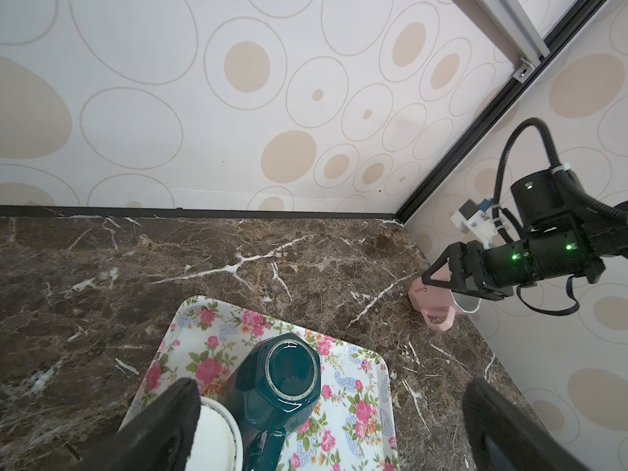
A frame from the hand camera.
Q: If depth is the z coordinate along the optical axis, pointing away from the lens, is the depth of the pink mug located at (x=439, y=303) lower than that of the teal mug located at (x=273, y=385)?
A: no
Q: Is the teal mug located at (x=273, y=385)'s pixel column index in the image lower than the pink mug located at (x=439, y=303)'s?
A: yes
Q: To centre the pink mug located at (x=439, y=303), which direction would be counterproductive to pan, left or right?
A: left
